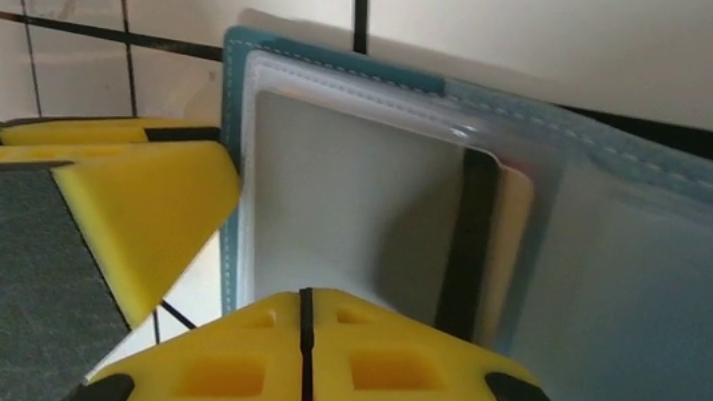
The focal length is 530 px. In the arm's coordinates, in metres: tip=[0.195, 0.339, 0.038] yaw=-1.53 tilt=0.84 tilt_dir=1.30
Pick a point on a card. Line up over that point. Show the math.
Card: pixel (480, 239)
Where the gripper would land: (386, 273)
Error right in the image: about 0.019 m
Error up in the image: about 0.013 m
Image right, in the arm's axes = (cos(yaw), sin(yaw)) = (cos(-1.53), sin(-1.53)) = (0.041, -0.999)
Image up, in the arm's axes = (-sin(yaw), cos(yaw)) = (0.999, 0.041)
Move = error right * image right + error up * image up = 0.019 * (0.041, -0.999) + 0.013 * (0.999, 0.041) = (0.014, -0.018) m
Target = tip + move = (0.195, 0.339) + (0.014, -0.018) = (0.209, 0.321) m
Distance to move = sqrt(0.014^2 + (-0.018)^2) = 0.023 m
Lined up to begin with (within 0.02 m)? 0.023 >= 0.02, so no
